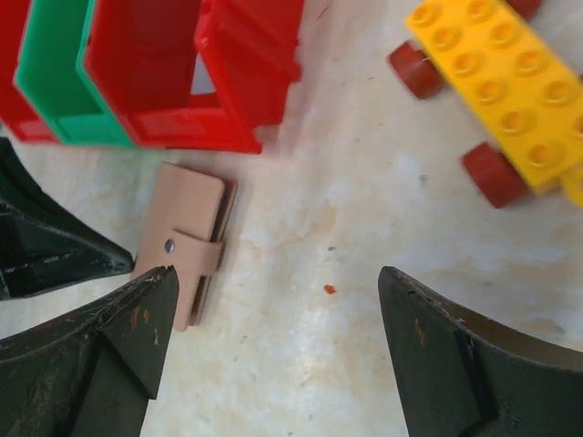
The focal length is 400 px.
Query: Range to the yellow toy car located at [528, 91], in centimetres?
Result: About 14.4cm
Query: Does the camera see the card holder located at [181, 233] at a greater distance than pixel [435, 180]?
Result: Yes
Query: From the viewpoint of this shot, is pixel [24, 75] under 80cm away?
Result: Yes
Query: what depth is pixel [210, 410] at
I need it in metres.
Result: About 0.252m
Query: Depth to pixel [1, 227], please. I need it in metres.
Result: About 0.246m
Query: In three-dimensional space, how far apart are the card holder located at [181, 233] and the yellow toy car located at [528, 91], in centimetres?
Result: About 20.8cm
